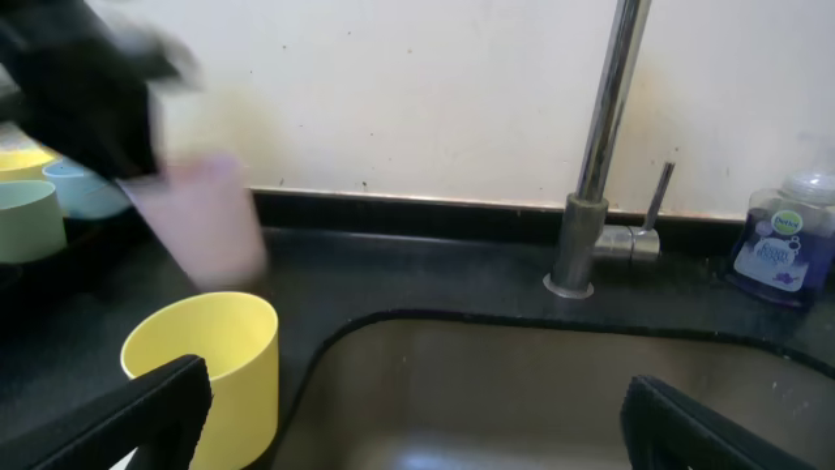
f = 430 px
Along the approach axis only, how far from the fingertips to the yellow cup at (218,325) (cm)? 12.9
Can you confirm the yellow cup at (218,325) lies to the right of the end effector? no
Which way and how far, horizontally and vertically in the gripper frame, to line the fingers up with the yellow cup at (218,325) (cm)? left 12.3; down 9.6
